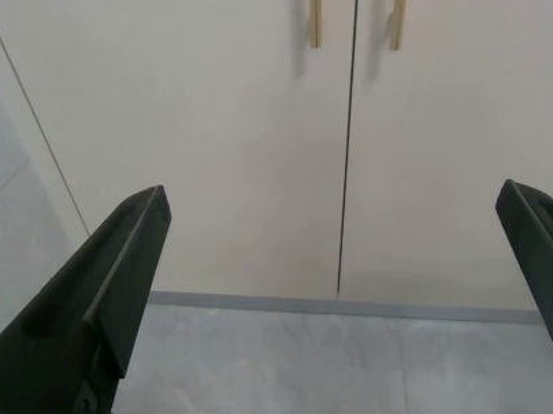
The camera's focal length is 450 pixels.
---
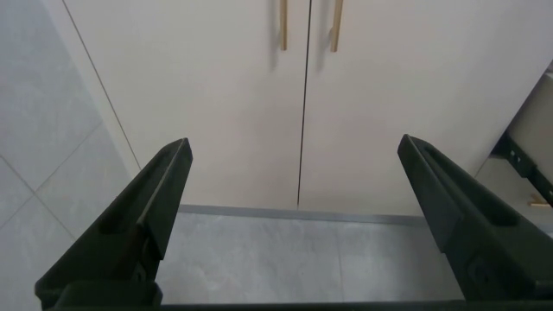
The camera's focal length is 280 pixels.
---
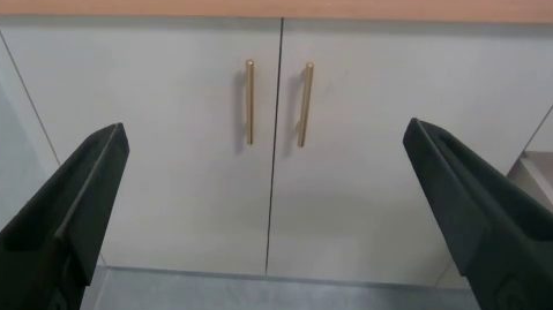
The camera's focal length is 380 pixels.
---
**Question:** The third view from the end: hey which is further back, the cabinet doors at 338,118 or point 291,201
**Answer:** Point 291,201.

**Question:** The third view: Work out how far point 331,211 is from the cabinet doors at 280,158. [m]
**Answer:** Approximately 0.167 m.

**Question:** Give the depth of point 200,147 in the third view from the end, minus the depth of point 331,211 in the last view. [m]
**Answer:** -0.157 m.

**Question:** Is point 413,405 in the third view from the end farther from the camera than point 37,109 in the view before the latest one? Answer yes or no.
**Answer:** Yes.

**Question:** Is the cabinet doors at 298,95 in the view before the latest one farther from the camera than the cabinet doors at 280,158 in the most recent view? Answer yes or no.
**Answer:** No.

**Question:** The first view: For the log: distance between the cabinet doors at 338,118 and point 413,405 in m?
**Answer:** Approximately 0.491 m.

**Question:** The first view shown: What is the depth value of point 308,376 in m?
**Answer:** Approximately 0.749 m.

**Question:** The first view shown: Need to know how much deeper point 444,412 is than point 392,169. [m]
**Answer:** Approximately 0.143 m.

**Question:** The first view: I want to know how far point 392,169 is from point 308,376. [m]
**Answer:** Approximately 0.403 m.

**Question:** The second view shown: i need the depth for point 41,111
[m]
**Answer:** Approximately 0.447 m.

